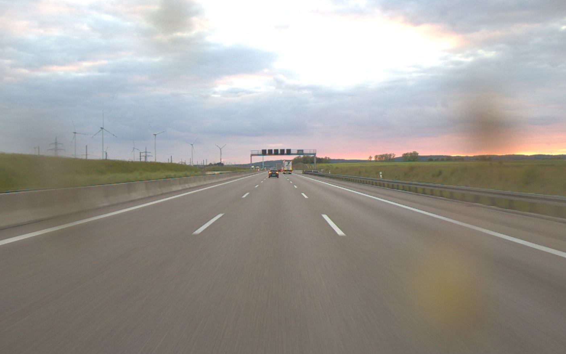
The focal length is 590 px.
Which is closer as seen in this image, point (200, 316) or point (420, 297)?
point (200, 316)

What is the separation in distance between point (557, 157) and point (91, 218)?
20496 mm

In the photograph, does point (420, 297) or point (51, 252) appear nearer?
point (420, 297)

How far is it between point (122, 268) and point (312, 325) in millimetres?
4235

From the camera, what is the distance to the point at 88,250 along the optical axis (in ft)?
35.8

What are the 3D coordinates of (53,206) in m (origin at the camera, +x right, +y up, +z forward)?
(-6.92, -0.85, 17.90)

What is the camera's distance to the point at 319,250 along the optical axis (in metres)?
10.9

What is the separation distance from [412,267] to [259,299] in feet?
10.3

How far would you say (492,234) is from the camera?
13893 mm

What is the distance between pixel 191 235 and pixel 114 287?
5690 mm

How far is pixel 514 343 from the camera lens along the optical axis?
16.9 ft

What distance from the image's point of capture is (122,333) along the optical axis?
5.51 metres

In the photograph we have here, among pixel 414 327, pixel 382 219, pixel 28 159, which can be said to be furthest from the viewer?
pixel 28 159

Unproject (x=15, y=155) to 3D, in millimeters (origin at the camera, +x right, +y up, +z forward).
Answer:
(-33526, 2625, 74274)

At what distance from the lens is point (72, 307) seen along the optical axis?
645cm

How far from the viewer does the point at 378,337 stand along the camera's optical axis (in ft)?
17.4

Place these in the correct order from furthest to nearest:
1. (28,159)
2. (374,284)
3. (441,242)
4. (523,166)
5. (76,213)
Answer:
1. (28,159)
2. (523,166)
3. (76,213)
4. (441,242)
5. (374,284)

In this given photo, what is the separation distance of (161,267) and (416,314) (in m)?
4.47

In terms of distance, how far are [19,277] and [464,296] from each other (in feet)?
19.6

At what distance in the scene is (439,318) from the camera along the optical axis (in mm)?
5966

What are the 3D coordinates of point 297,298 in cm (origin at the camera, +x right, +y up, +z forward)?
(17, -137, 693)

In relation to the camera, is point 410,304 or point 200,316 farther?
point 410,304

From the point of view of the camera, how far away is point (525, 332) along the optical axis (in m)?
5.54
